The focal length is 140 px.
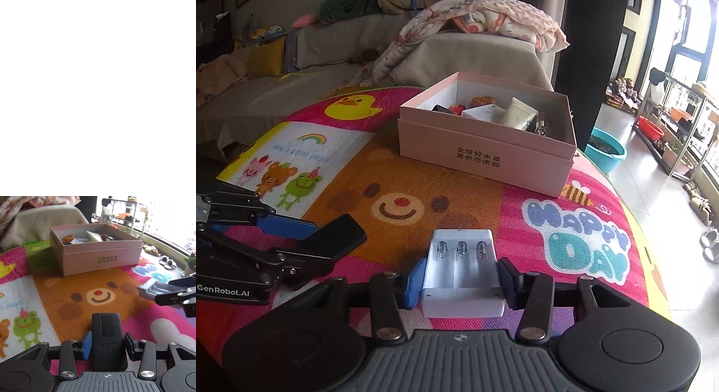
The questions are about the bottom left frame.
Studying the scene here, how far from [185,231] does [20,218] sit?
96.79 inches

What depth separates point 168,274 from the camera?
33.9 cm

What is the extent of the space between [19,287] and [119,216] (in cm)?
242.3

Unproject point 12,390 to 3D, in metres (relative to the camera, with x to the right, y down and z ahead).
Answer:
(-0.041, 0.044, 0.041)

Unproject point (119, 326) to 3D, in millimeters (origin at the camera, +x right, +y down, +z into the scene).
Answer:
(23, 35, 143)

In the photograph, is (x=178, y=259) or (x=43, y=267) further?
(x=178, y=259)

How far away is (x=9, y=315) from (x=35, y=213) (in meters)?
0.390

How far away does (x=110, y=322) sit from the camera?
147 mm

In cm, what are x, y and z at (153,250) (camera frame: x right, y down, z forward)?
(85.3, -68.4, 189.5)

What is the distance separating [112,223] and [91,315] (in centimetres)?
294.9

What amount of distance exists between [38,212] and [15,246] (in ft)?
0.478

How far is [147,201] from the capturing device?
2003 millimetres

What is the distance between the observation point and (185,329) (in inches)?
7.34

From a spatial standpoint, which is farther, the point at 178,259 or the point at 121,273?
the point at 178,259

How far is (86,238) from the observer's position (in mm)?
435

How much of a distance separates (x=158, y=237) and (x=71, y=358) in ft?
7.925

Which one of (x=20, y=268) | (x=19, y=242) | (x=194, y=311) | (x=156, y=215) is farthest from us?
(x=156, y=215)

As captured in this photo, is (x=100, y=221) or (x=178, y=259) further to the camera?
(x=100, y=221)

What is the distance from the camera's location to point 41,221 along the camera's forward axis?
41.5 cm

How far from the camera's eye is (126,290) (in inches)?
10.10

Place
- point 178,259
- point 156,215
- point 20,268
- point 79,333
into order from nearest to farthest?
point 79,333 → point 20,268 → point 178,259 → point 156,215

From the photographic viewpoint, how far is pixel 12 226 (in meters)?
0.355

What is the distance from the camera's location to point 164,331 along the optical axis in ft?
0.601
